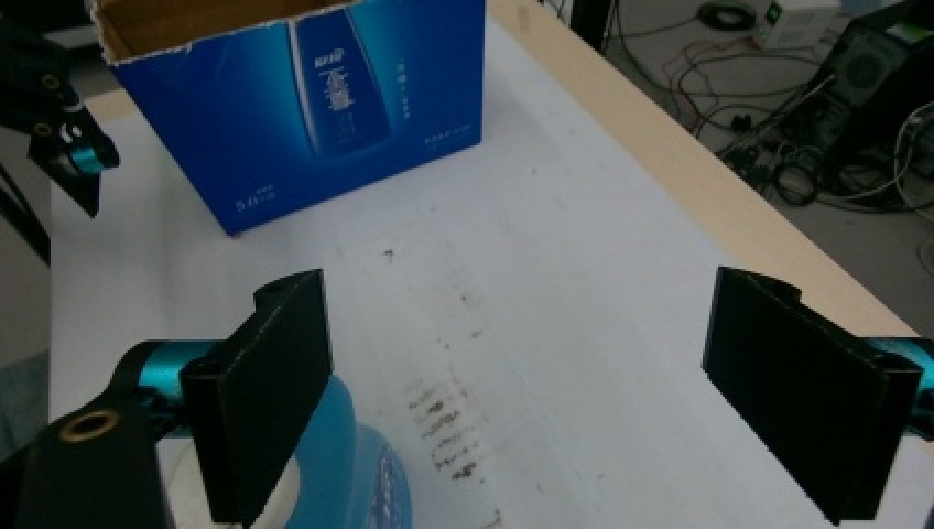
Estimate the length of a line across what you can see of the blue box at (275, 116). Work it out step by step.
True span: about 25.7 cm
Edge pixels: (146, 116), (481, 116)
Span in the image = 481 - 146 = 335 px
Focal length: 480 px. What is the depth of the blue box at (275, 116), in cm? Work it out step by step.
Distance = focal length * true span / span in the image = 480 * 25.7 / 335 = 36.8 cm
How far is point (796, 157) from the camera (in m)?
1.381
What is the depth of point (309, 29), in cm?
30.9
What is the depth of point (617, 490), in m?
0.292
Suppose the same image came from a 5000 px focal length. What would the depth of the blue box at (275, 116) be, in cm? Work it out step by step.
Distance = focal length * true span / span in the image = 5000 * 25.7 / 335 = 383.6 cm
